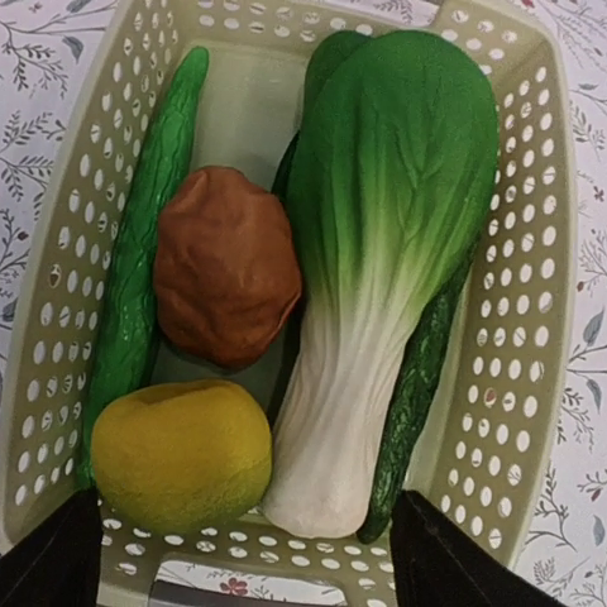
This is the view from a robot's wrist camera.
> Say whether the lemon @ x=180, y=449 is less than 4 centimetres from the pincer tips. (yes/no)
no
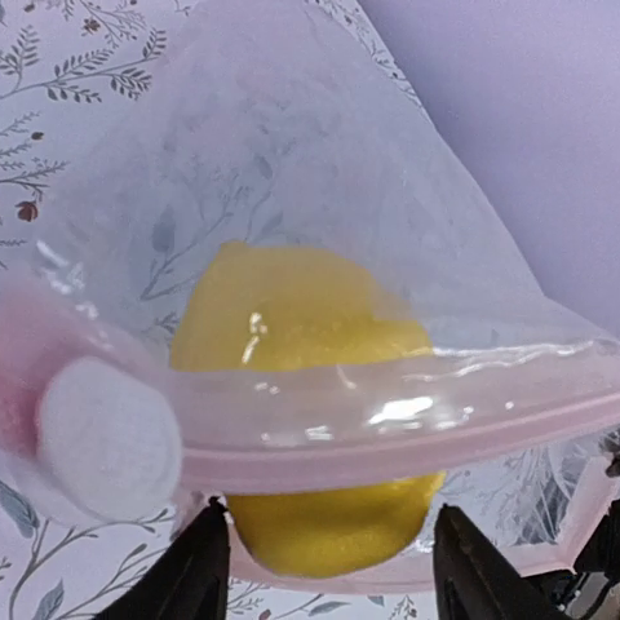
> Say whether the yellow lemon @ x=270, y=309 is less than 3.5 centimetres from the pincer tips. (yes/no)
no
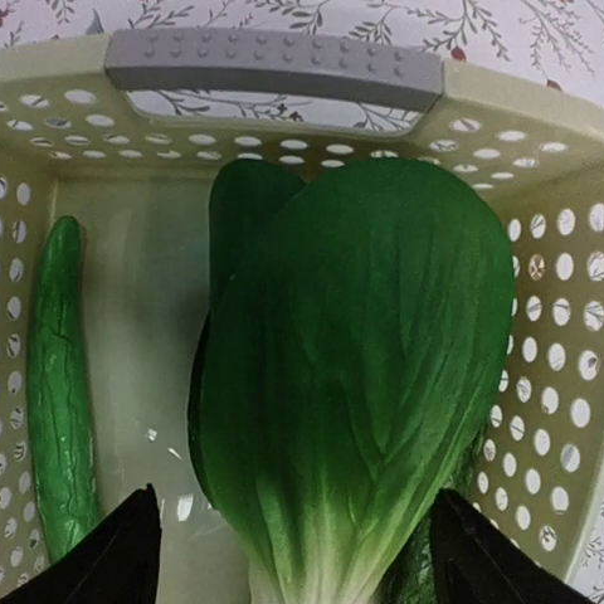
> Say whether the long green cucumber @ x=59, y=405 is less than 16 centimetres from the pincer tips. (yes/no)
yes
